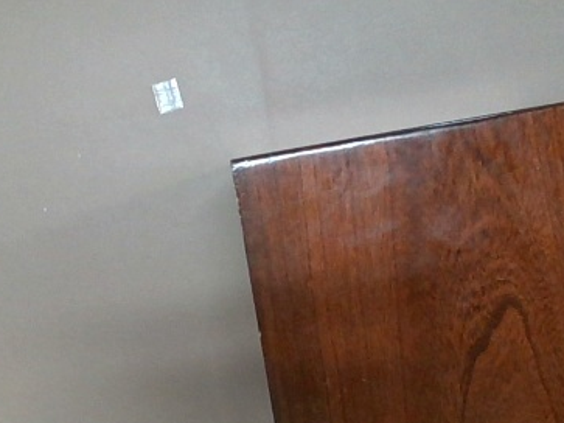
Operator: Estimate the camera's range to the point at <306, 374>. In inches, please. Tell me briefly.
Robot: It's roughly 15.3 inches from the lens.
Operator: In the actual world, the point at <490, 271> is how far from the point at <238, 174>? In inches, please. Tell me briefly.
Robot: About 6.6 inches.
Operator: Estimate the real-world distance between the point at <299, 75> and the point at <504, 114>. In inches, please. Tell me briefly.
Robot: roughly 9.5 inches
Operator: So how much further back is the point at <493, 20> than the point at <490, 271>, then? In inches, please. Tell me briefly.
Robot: My estimate is 7.8 inches.
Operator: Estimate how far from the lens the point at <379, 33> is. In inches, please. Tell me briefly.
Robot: That's 22.9 inches.
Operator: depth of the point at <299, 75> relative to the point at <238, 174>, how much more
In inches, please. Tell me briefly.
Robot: The point at <299, 75> is 8.0 inches farther back.
